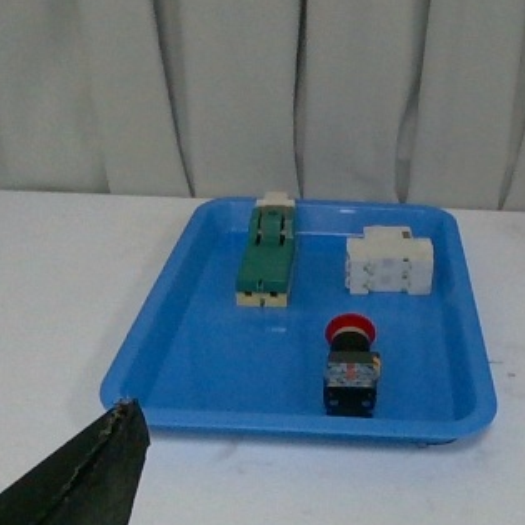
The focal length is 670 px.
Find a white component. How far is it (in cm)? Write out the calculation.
Position in the image: (390, 262)
Endpoints: (347, 260), (434, 260)
Apparent size = 434 - 347 = 87 px
Actual size: about 7.6 cm
Distance = focal length * actual size / apparent size = 670 * 7.6 / 87 = 58.5 cm
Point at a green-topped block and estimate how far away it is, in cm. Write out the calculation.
Position in the image: (265, 250)
Endpoints: (245, 247), (293, 253)
Apparent size = sqrt((293 - 245)^2 + (253 - 247)^2) = 48 px
Actual size: about 4.5 cm
Distance = focal length * actual size / apparent size = 670 * 4.5 / 48 = 62.8 cm
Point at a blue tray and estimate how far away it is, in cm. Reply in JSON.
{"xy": [212, 352], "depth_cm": 53.1}
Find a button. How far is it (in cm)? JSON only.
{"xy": [354, 359], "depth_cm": 46.5}
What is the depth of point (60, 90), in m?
0.680
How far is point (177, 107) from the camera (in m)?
0.696
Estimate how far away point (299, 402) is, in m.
0.483
